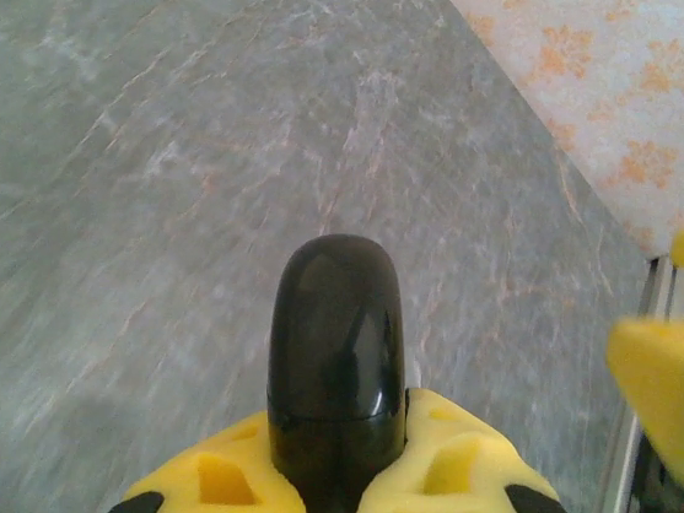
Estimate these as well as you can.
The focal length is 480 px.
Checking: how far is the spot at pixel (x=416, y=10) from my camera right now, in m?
It's 0.412 m away.
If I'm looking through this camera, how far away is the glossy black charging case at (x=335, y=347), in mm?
Its depth is about 66 mm.
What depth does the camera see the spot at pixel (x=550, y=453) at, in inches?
Close to 12.4 in.
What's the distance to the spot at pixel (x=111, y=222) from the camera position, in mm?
About 207 mm from the camera.
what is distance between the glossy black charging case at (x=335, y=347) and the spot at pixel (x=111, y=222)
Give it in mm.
About 174 mm.
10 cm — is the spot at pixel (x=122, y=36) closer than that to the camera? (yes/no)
no
